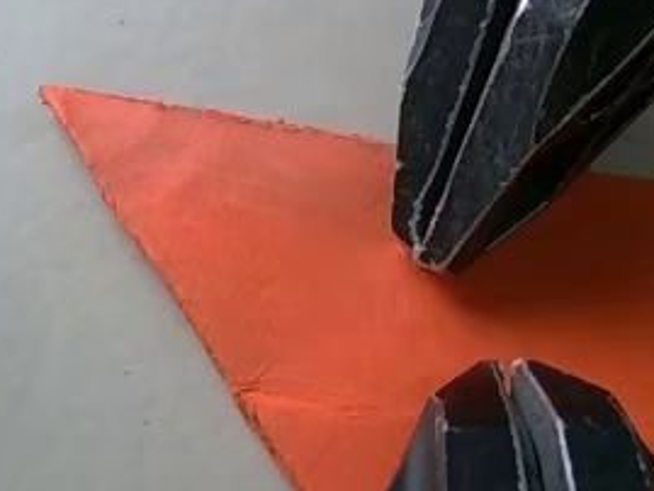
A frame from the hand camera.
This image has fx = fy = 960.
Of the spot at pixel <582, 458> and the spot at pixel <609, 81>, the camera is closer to the spot at pixel <582, 458>.
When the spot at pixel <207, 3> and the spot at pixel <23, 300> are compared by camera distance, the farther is the spot at pixel <207, 3>.
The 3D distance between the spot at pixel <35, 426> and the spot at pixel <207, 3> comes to six centimetres.
